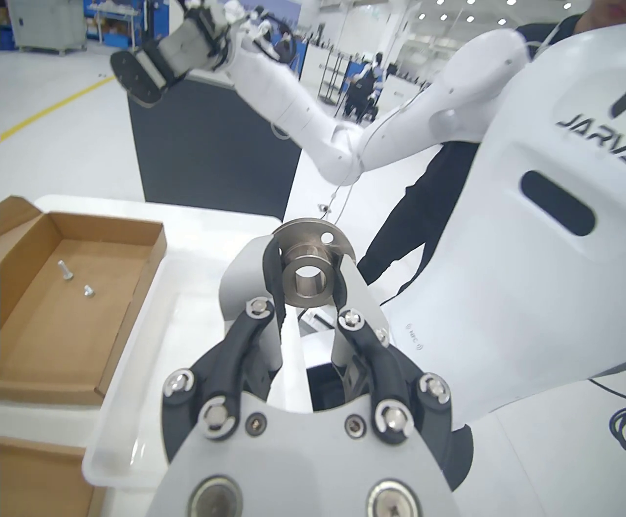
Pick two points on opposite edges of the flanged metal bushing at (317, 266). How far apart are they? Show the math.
Real size ≈ 5.1 cm
Opposite edges: (309, 218), (324, 304)
Apparent size = √((324 - 309)² + (304 - 218)²) = 87 px
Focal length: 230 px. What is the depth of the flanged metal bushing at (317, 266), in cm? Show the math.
Depth = focal length × real size / apparent size = 230 × 5.1 / 87 = 13.5 cm
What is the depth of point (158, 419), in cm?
30.7
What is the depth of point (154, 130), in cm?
95.6
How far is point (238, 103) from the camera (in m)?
0.938
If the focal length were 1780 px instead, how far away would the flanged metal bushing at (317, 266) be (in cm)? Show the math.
Depth = focal length × real size / apparent size = 1780 × 5.1 / 87 = 104.3 cm
